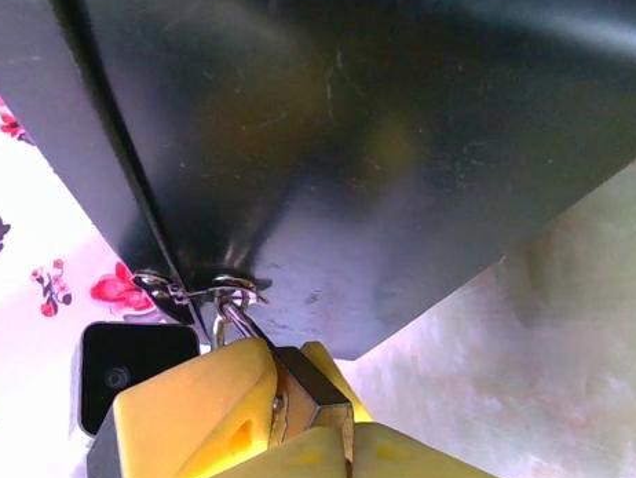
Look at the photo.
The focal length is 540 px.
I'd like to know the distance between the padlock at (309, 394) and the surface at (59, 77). Roughly 66 millimeters in a straight line.
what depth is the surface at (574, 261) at Roughly 161 millimeters from the viewpoint.
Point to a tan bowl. I can't answer that: there isn't a tan bowl in the photo.
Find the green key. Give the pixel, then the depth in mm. This image doesn't seem to have a green key in it.
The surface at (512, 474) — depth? Estimated at 214 millimeters.
